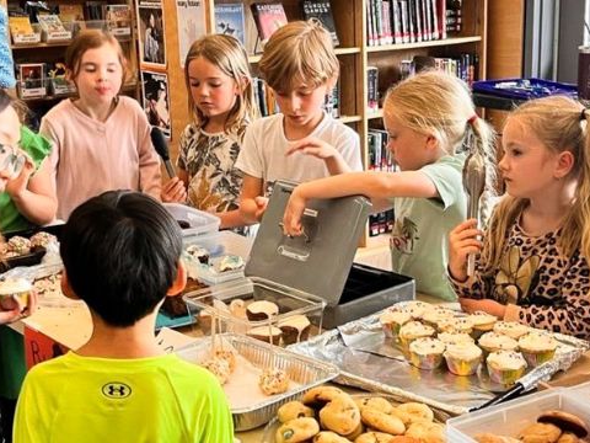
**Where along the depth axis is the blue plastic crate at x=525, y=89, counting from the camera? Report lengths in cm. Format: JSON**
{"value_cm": 346.6}

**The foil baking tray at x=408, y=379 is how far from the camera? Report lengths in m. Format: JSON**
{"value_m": 1.987}

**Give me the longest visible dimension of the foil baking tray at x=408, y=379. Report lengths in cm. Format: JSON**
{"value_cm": 44.1}

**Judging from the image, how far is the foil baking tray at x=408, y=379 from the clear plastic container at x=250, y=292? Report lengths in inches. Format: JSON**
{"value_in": 17.3}

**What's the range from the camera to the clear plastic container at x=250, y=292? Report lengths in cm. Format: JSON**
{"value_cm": 231.3}

